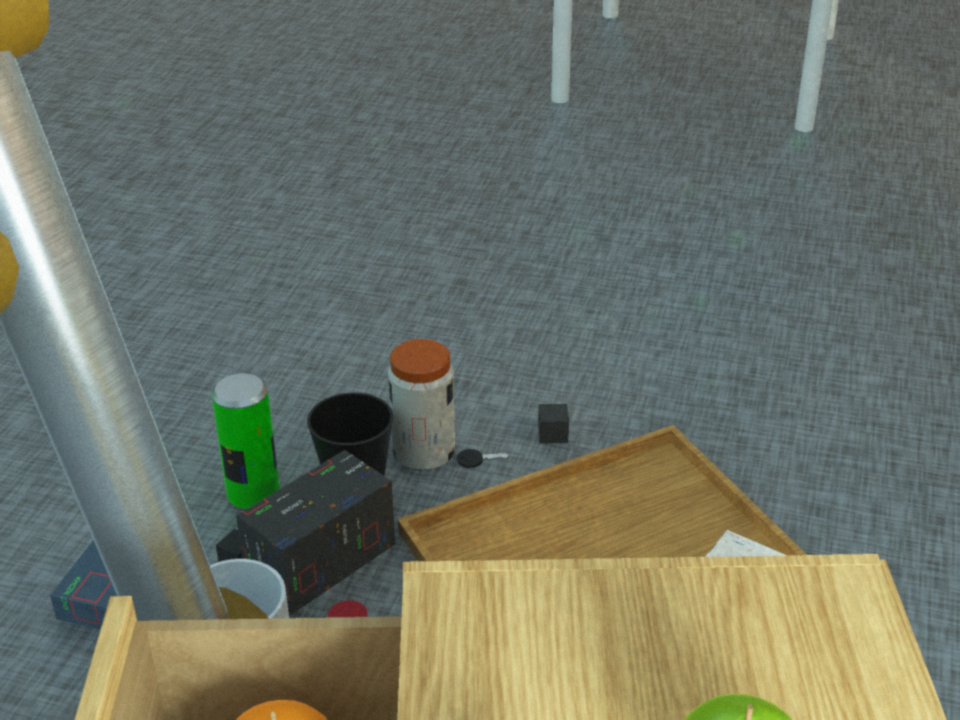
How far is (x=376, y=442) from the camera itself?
4.223ft

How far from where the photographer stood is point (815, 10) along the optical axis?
6.244ft

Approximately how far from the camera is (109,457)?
0.851m

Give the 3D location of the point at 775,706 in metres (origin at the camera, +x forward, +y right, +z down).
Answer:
(0.608, 0.135, 0.158)

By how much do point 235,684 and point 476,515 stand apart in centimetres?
53.9

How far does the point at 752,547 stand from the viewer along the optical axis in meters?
1.028

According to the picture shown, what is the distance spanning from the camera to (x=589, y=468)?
1.357 m

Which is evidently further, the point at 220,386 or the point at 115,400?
the point at 220,386

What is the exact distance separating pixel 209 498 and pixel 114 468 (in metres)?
0.482

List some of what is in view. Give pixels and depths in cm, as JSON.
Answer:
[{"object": "jar", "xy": [422, 404], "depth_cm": 130.9}, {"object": "cup", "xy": [352, 427], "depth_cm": 135.8}]

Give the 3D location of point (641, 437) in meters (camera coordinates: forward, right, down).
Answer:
(1.377, 0.167, 0.080)

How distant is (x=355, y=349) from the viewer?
5.062ft

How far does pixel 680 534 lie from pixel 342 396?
36.1 cm

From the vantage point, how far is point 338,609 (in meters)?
1.011

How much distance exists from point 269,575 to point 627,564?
46.4cm

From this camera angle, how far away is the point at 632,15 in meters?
2.404

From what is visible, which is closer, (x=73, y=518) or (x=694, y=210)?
(x=73, y=518)

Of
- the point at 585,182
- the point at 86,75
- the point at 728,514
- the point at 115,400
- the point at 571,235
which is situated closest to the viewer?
the point at 115,400
